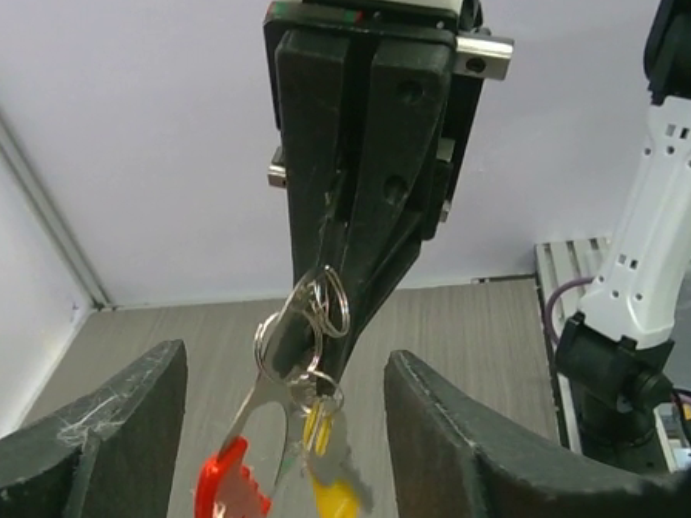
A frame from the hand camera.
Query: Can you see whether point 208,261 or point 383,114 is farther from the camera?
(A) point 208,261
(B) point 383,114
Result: A
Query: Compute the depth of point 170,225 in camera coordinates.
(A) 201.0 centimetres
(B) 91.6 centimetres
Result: B
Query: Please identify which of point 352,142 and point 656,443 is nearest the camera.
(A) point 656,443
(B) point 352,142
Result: B
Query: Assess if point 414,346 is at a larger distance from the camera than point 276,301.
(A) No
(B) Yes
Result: A
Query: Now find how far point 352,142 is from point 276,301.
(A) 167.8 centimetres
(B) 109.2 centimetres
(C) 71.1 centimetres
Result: C
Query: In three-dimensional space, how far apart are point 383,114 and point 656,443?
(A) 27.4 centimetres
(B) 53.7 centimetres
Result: B
